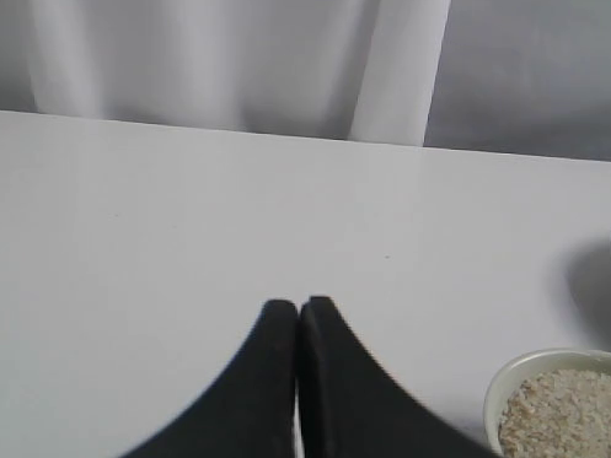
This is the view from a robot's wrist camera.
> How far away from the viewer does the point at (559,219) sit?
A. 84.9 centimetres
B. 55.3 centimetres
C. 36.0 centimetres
B
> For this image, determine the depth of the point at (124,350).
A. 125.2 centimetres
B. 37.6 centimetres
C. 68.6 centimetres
B
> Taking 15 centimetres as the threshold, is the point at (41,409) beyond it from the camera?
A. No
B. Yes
B
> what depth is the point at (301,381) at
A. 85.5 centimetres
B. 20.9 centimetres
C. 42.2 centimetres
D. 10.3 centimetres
D
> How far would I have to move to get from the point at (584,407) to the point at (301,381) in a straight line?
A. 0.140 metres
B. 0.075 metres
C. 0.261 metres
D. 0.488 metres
C
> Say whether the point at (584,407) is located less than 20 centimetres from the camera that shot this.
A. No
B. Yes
A
